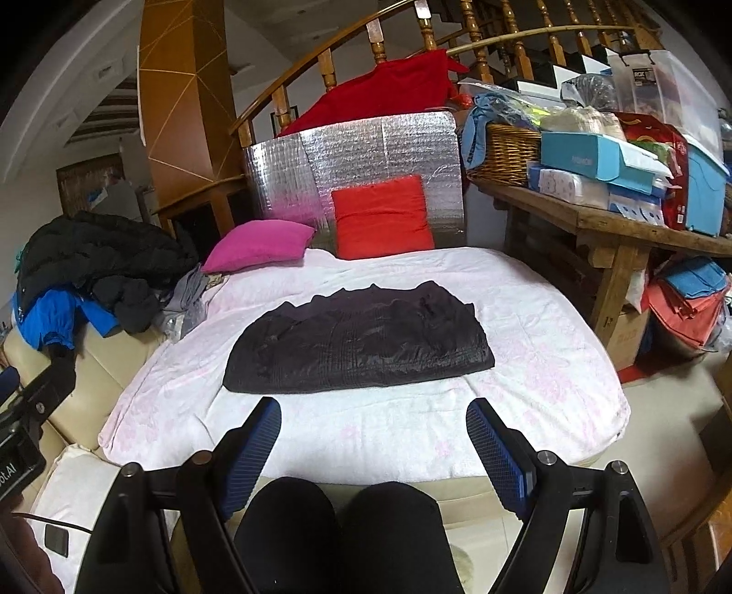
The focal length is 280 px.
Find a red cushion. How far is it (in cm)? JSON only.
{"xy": [379, 219], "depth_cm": 109.2}
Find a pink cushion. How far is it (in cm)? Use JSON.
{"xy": [255, 242], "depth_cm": 88.8}
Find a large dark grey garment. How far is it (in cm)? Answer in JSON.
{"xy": [367, 337], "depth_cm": 48.6}
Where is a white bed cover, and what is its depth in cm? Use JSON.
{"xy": [552, 384], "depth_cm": 41.0}
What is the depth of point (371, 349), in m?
0.46
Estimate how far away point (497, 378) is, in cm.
44.2
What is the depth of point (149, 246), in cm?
70.7
